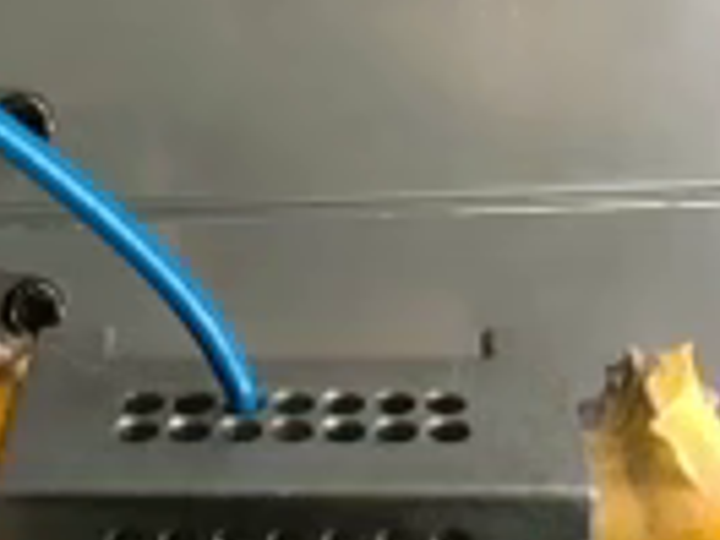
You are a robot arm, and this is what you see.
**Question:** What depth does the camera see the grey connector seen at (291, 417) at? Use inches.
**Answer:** Its depth is about 4.5 inches.

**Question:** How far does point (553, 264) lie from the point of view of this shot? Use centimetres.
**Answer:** 26.4 centimetres.

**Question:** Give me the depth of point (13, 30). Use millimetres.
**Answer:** Approximately 251 millimetres.

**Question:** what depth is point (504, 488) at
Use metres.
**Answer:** That's 0.108 metres.

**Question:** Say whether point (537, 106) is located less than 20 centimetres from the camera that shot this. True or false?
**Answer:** false

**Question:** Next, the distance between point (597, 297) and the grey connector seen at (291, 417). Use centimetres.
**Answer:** Roughly 15.7 centimetres in a straight line.

